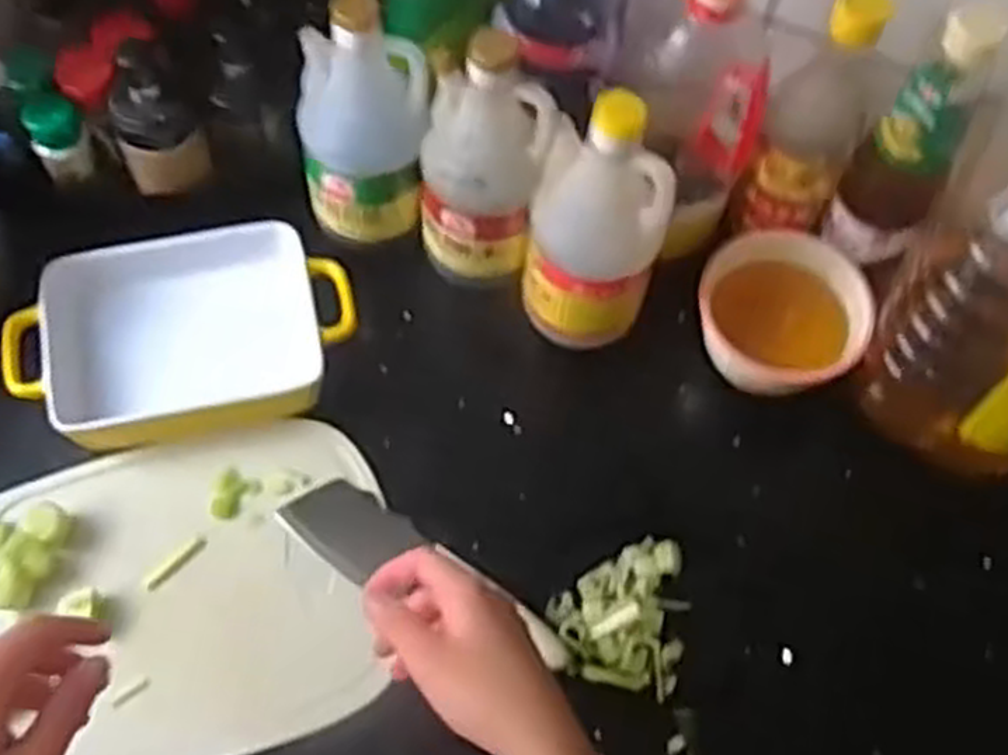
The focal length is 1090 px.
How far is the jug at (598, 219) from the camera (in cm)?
70.7
